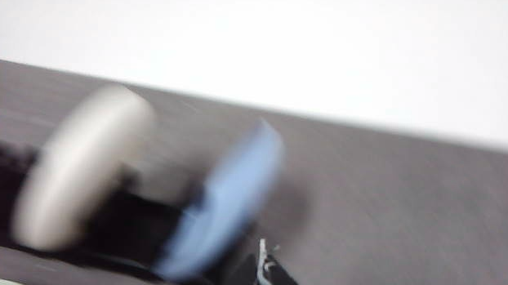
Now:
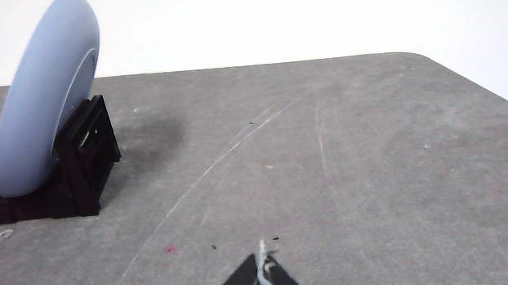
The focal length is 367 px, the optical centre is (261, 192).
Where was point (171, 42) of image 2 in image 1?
[318, 88]
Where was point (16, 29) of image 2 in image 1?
[184, 46]
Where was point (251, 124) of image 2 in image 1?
[374, 223]
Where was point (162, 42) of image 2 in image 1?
[310, 86]
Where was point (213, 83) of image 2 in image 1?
[346, 144]
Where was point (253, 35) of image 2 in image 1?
[401, 102]
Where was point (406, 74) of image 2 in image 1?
out of view
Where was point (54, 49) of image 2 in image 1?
[241, 203]
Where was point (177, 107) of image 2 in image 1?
[307, 171]
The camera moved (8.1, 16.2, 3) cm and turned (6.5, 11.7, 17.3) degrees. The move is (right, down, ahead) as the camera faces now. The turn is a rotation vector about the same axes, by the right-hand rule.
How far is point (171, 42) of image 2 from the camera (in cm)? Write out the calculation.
Match in image 1: (318, 88)
Lens distortion: small
With the camera's turn undone = (318, 88) rotated by (-6.5, -11.7, -17.3) degrees = (217, 131)
Parallax in y = 131 - 42 = 89 px
Pixels from centre = 131 - 192 = -61 px
Depth = (focal length * move down - pixels from centre * move ahead) / parallax = (367 * 16.2 - (-61) * 3) / 89 = (5945.4 - (-183)) / 89 = 6128.4 / 89 = 68.9 cm
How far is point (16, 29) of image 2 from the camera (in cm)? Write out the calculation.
Match in image 1: (184, 46)
Lens distortion: small
With the camera's turn undone = (184, 46) rotated by (-6.5, -11.7, -17.3) degrees = (70, 124)
Parallax in y = 124 - 29 = 95 px
Pixels from centre = 124 - 192 = -68 px
Depth = (focal length * move down - pixels from centre * move ahead) / parallax = (367 * 16.2 - (-68) * 3) / 95 = (5945.4 - (-204)) / 95 = 6149.4 / 95 = 64.7 cm
